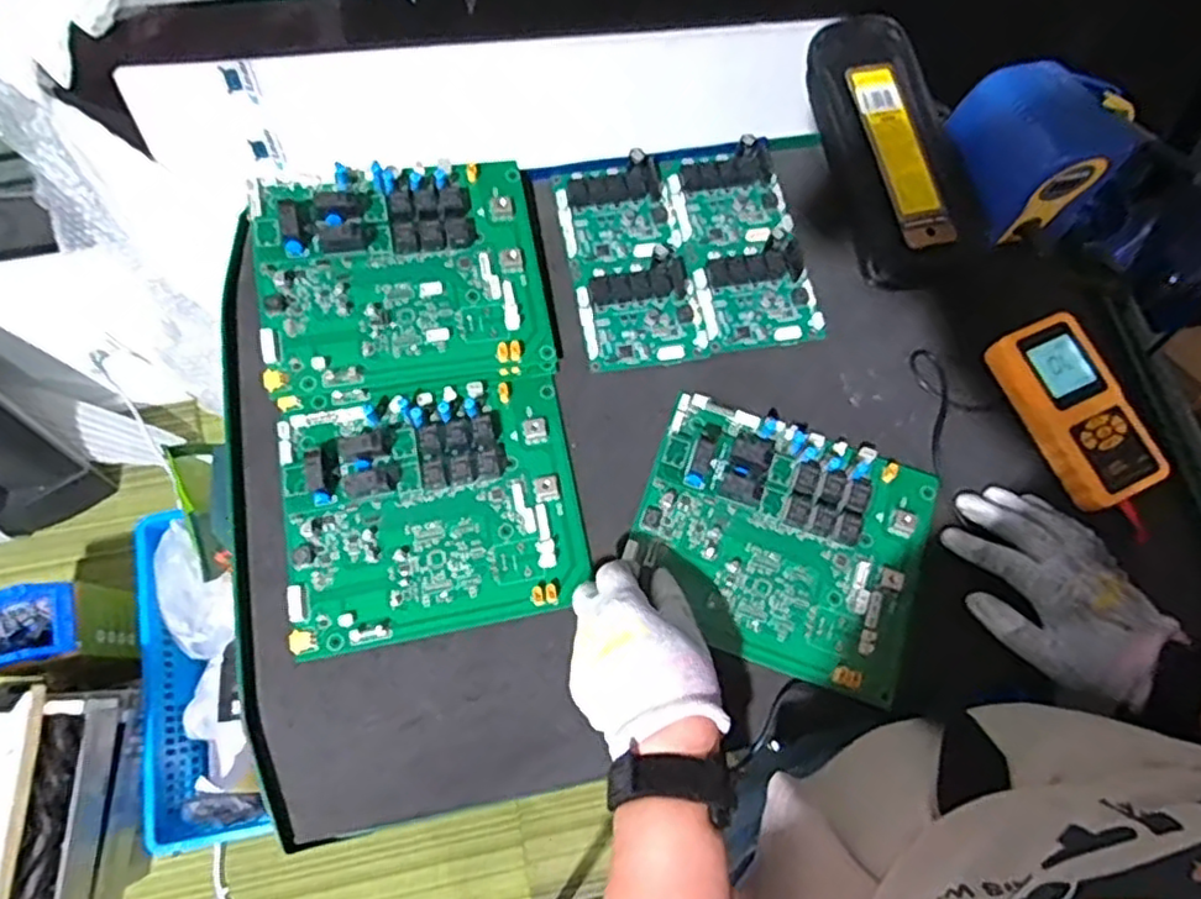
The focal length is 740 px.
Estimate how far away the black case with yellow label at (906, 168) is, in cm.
59.9
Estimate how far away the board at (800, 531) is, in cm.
51.3
